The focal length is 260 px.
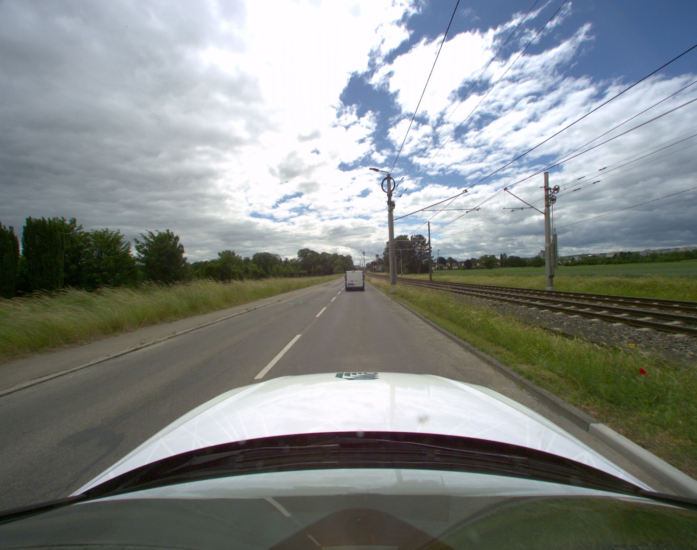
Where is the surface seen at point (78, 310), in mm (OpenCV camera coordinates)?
(-7708, 1027, 7309)

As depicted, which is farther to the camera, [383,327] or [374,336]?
[383,327]

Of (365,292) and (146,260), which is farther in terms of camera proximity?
(365,292)

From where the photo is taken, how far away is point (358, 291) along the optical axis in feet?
80.7

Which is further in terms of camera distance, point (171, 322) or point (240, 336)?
point (171, 322)

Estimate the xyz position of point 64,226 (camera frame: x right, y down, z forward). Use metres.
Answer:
(-15.25, -2.46, 13.78)

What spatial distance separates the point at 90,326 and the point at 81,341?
0.67 meters

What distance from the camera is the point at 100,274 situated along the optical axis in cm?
1481

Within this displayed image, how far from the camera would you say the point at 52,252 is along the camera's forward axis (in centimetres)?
1218

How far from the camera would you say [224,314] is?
11650 mm

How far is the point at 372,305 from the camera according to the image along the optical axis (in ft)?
43.7

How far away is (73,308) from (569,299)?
20.4 meters

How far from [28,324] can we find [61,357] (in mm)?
1606

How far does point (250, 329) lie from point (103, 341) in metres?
3.63

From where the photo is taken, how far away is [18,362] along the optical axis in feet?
17.2

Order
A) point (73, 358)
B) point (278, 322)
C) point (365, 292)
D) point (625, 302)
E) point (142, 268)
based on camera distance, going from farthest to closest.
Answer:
point (365, 292), point (142, 268), point (625, 302), point (278, 322), point (73, 358)

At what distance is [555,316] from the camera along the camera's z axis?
27.9 ft

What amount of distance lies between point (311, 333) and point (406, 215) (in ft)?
45.7

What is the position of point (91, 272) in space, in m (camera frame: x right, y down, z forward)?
(-15.11, -0.03, 15.02)

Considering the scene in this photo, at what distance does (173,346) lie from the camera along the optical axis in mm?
6290

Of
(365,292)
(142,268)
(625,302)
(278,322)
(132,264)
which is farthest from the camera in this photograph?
(365,292)

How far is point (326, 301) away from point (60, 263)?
13.0 meters

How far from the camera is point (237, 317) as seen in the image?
34.9ft
